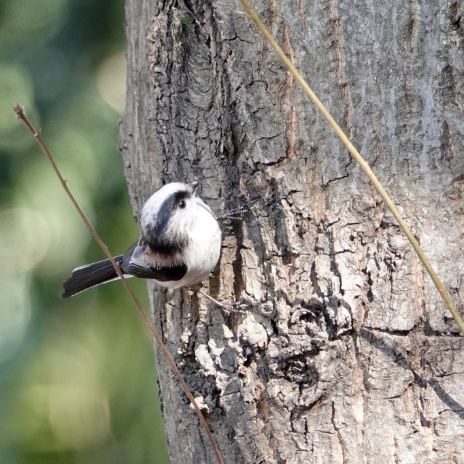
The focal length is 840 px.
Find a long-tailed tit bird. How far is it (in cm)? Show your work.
Position in the image: (163, 244)
Edges: (63, 297), (228, 216)
Size in pixels = sqrt((228 - 63)**2 + (297 - 216)**2) = 184 px
True size ~ 12.0 cm
Distance from the camera = focal length * true size / size in pixels = 840 * 12.0 / 184 = 54.8 cm
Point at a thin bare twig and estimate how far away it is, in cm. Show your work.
Position in the image: (120, 273)
Edges: (16, 103), (222, 462)
Size in pixels = sqrt((222 - 16)**2 + (462 - 103)**2) = 414 px
True size ~ 21.0 cm
Distance from the camera = focal length * true size / size in pixels = 840 * 21.0 / 414 = 42.6 cm
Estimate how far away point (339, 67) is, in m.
0.411
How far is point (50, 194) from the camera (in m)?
0.692
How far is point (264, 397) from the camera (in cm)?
42.4
